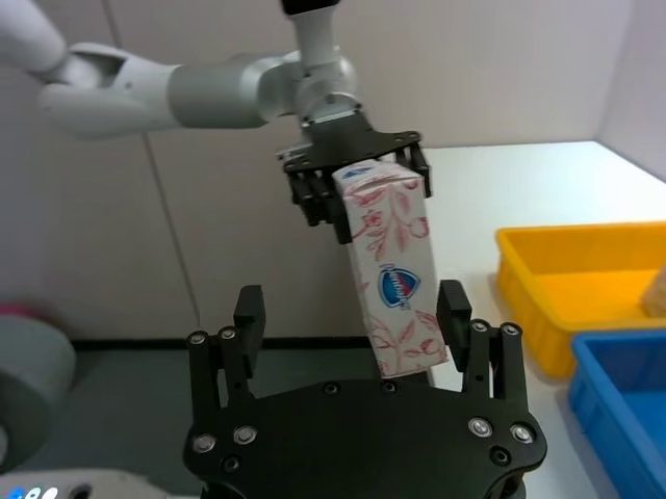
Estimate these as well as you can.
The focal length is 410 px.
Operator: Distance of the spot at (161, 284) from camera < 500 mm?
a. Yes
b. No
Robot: b
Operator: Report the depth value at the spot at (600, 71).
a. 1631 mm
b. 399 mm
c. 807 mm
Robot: c
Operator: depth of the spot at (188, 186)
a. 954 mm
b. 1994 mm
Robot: a
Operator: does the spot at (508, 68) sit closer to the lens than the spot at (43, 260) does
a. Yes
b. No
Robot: a
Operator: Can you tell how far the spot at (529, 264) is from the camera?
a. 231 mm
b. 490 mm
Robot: b
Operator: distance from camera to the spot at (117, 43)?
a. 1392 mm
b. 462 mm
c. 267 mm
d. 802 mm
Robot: d
